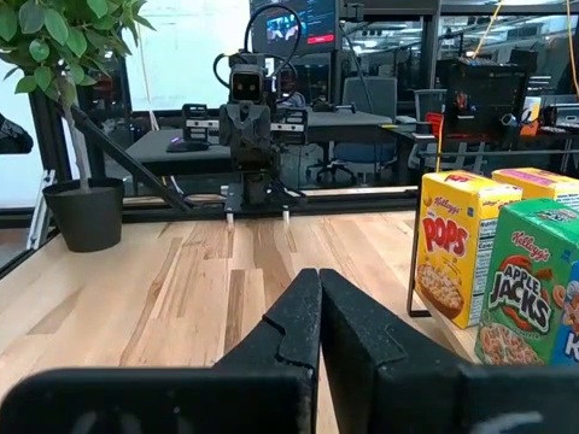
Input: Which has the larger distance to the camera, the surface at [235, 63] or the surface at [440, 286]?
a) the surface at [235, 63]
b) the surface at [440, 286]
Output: a)
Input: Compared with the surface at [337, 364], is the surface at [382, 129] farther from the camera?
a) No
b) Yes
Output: b)
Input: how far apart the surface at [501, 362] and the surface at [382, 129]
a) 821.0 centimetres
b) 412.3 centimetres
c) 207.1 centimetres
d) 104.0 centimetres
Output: d)
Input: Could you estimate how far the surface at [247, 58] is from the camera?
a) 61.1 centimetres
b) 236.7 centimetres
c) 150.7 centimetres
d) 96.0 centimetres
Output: a)
